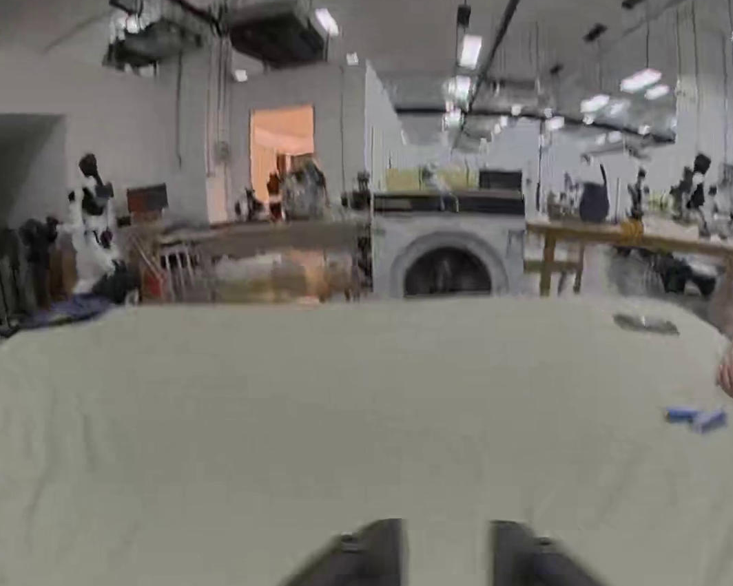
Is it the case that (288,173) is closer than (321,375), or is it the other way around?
(321,375)

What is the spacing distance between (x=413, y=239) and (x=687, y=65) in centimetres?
670.7

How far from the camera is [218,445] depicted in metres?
0.44

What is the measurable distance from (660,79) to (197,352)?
8326 mm

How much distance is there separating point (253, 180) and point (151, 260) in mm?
2827

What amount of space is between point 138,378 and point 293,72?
6.63 meters

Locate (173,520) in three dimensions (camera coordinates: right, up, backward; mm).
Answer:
(-205, -213, -321)

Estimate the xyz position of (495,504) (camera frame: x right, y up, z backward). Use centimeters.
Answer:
(11.6, -19.8, -31.5)

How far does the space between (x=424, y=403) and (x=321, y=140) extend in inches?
249.65

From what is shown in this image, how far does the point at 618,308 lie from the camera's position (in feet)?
2.80

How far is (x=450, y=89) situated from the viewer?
7402mm

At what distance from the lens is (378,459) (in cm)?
40.0

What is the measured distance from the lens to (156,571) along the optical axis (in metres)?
0.26

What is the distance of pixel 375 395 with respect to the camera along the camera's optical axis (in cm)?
53.6

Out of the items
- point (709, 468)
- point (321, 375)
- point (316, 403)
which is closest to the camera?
point (709, 468)

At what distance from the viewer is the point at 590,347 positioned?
0.64m

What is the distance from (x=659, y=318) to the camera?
0.77m

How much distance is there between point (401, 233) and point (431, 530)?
49.39 inches

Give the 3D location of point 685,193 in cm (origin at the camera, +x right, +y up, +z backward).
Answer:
(339.2, 126.2, -325.4)

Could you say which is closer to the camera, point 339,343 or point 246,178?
point 339,343

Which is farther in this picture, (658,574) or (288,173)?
(288,173)

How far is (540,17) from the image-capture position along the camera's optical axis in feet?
21.72

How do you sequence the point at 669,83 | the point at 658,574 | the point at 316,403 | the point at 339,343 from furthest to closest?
the point at 669,83 > the point at 339,343 > the point at 316,403 > the point at 658,574
